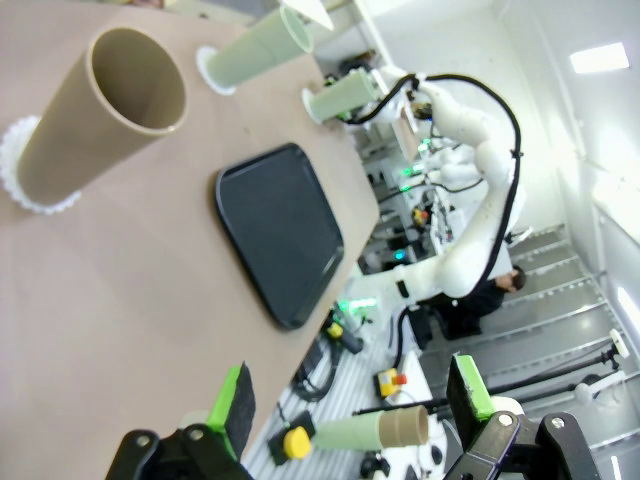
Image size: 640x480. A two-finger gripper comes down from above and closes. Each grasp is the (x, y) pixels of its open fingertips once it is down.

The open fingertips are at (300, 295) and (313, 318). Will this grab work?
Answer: Yes

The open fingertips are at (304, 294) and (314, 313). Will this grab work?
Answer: Yes

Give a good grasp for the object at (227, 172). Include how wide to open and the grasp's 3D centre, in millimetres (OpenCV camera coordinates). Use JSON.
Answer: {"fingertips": [[226, 158], [235, 181]], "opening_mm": 37, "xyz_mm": [-129, -112, 519]}

